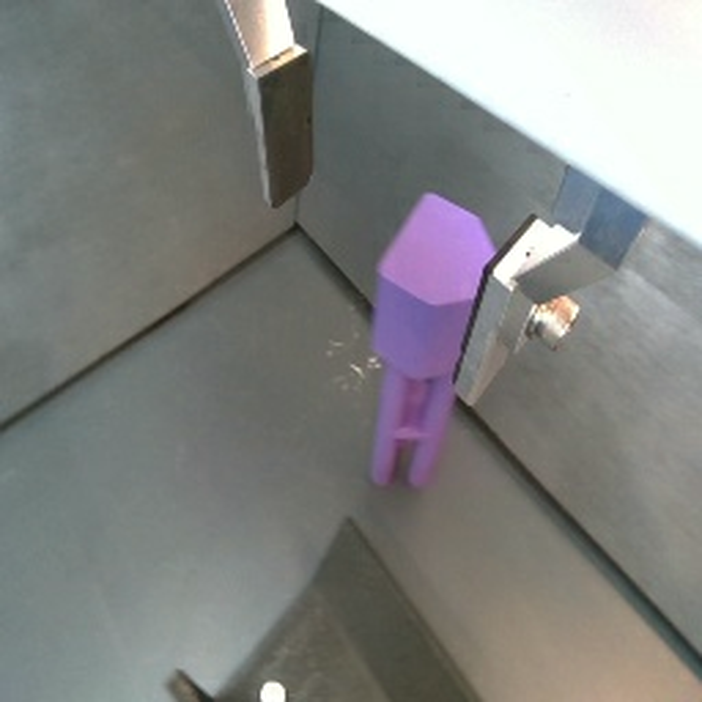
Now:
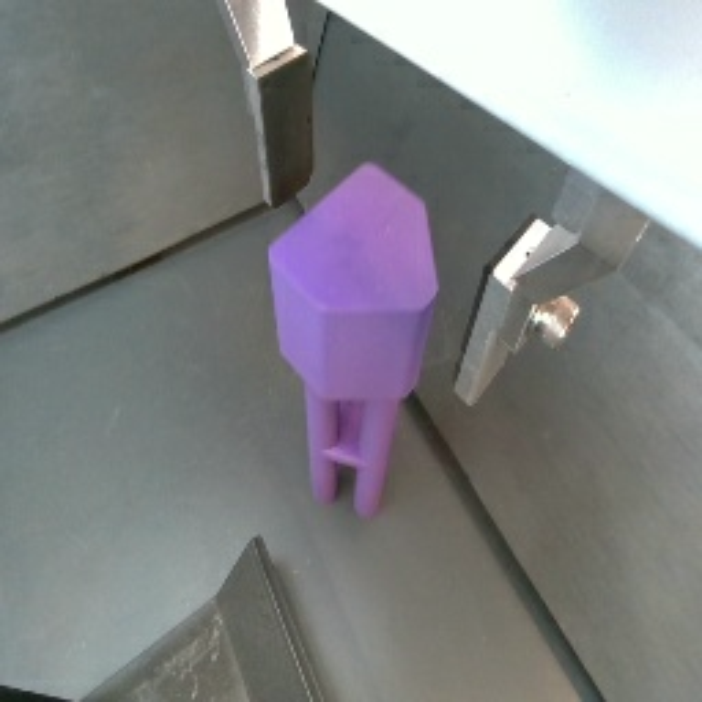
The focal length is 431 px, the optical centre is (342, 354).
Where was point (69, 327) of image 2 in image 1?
[117, 382]
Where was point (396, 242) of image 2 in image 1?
[469, 250]
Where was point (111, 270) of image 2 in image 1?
[147, 322]
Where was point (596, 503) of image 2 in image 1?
[603, 428]
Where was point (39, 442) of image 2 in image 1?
[114, 491]
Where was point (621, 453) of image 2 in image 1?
[617, 385]
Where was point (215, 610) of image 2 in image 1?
[314, 592]
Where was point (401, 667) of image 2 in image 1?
[473, 598]
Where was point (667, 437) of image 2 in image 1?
[649, 365]
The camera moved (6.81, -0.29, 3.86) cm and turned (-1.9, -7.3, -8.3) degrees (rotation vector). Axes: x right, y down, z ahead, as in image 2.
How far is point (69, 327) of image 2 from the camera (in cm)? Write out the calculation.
In image 1: (117, 382)
Lens distortion: small
Without the rotation = (117, 382) rotated by (1.9, 7.3, 8.3) degrees = (182, 339)
Parallax in x = 182 - 69 = 113 px
Pixels from centre = 182 - 342 = -160 px
Depth = (focal length * move right - pixels from centre * move ahead) / parallax = (431 * 6.81 - (-160) * 3.86) / 113 = (2935.11 - (-617.6)) / 113 = 3552.71 / 113 = 31.4 cm
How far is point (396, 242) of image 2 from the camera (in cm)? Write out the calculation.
In image 1: (469, 250)
Lens distortion: small, but non-square pixels can throw off triangulation
Depth by eye ≈ 14.5 cm
